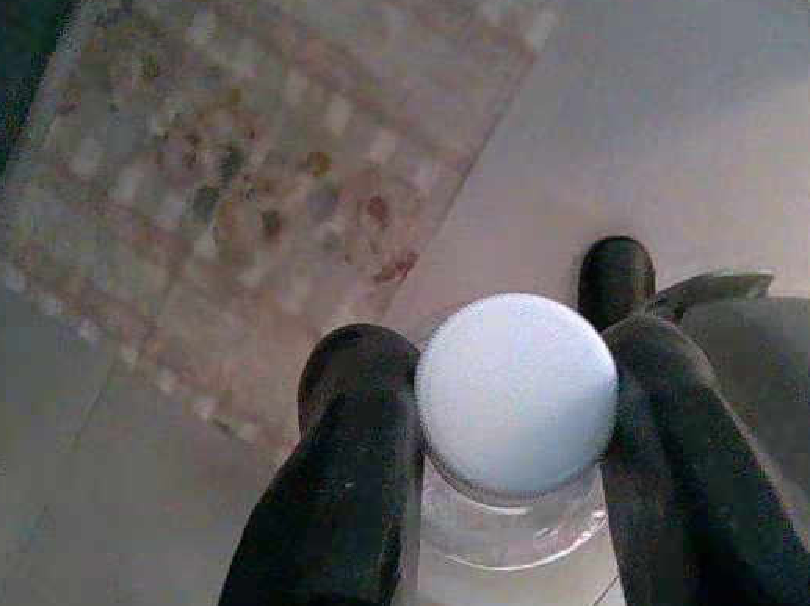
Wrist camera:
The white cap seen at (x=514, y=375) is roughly 26mm across.
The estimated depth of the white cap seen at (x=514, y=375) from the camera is 85mm.
